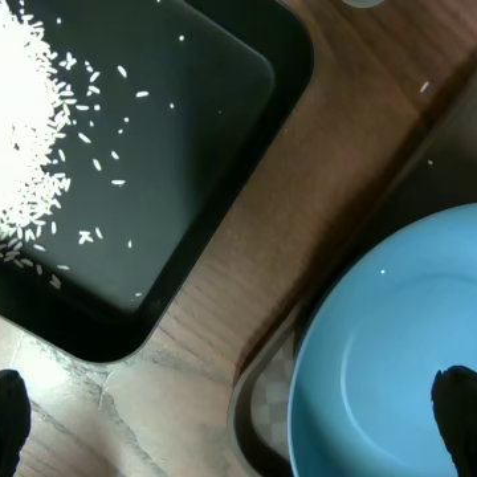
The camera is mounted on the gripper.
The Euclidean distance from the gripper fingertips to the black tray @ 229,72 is 18 cm.
